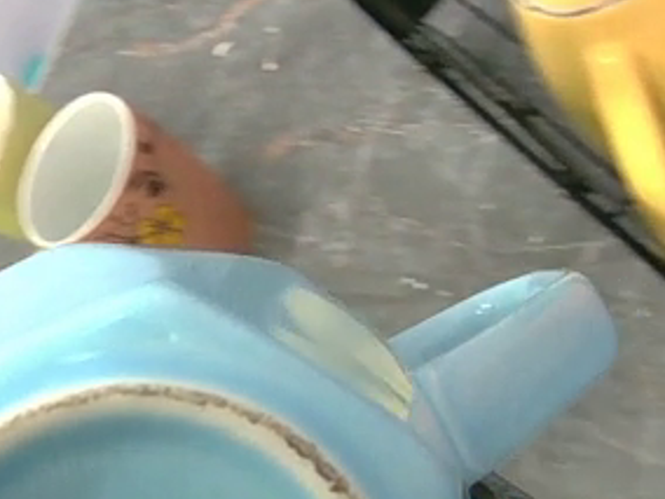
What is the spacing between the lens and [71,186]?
1.642ft

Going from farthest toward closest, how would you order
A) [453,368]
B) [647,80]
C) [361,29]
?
[361,29], [647,80], [453,368]

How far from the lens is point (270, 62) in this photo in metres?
0.592

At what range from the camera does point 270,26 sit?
0.603 metres

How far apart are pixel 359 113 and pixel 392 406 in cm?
44.2

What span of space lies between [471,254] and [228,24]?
0.816 feet

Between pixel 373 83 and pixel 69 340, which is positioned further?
pixel 373 83

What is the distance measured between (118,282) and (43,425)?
0.062 feet

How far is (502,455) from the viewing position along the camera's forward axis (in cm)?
13.4

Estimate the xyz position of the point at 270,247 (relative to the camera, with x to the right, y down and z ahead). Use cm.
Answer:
(-3.4, -0.1, 53.7)

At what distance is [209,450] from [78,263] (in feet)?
0.092

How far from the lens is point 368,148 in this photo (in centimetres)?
52.1

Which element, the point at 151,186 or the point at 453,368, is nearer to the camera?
the point at 453,368

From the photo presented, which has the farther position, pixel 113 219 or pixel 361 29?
pixel 361 29

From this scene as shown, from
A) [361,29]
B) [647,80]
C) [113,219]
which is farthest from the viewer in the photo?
[361,29]

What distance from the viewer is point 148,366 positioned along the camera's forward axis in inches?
3.41

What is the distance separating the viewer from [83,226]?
48.5 centimetres

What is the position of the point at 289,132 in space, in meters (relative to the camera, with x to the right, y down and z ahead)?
(-0.026, -0.062, 0.560)

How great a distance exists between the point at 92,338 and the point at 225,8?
57.1 centimetres

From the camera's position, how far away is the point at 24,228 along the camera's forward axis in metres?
0.499

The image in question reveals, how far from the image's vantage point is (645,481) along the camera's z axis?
38.1 cm

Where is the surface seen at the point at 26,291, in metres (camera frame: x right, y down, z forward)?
(-0.031, 0.004, 0.098)
